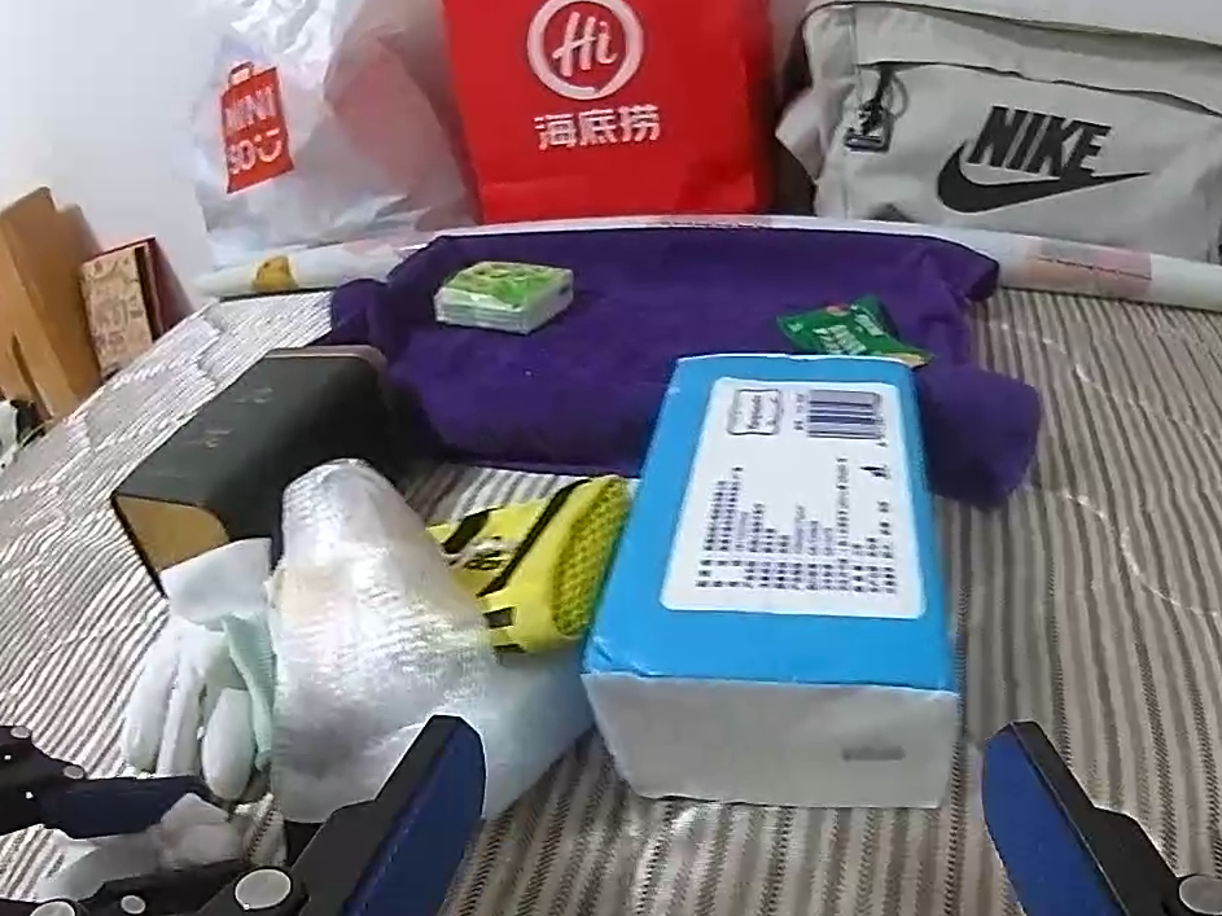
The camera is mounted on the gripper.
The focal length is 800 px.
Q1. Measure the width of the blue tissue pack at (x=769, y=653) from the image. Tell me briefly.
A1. About 85 mm across.

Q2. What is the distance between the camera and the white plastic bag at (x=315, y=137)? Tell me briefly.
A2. 491 mm.

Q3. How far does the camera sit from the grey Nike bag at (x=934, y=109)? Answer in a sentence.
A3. It's 454 mm away.

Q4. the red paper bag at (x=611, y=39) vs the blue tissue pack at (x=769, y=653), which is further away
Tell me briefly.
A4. The red paper bag, I'd say.

